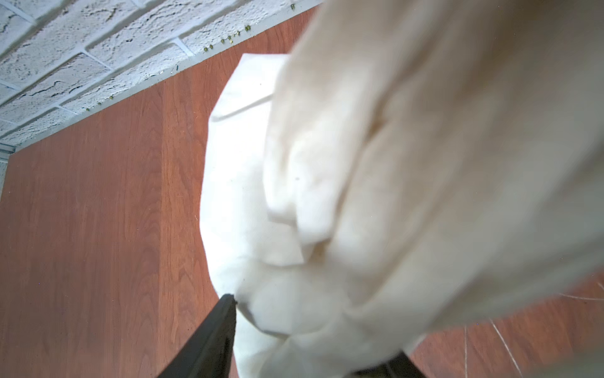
Question: Estimate the distance between the camera and point (60, 151).
Options: 43.0 cm | 12.9 cm | 23.5 cm
Answer: 43.0 cm

Question: So how far away from us is point (492, 328) in this picture?
Options: 29.8 cm | 15.5 cm
Answer: 15.5 cm

Question: I'd like to know the distance between point (492, 328) and point (77, 179).
Options: 19.8 cm | 11.4 cm | 59.9 cm | 34.4 cm
Answer: 59.9 cm

Question: Let me know whether point (74, 316) is farther from the camera than 20 cm.
Options: No | Yes
Answer: Yes

Question: Say how far point (74, 316) is from point (60, 151).
Options: 167.6 cm | 30.6 cm | 53.9 cm | 95.1 cm
Answer: 30.6 cm

Question: Measure how far point (213, 58) and point (129, 54) are from each other.
Options: 14.8 cm | 7.9 cm
Answer: 14.8 cm

Question: Is point (79, 212) farther from the camera than point (213, 58), or is it the other way around?
Options: point (79, 212) | point (213, 58)
Answer: point (79, 212)

Question: I need to know if point (77, 179) is closer than 30 cm to the camera.
Options: Yes | No
Answer: No

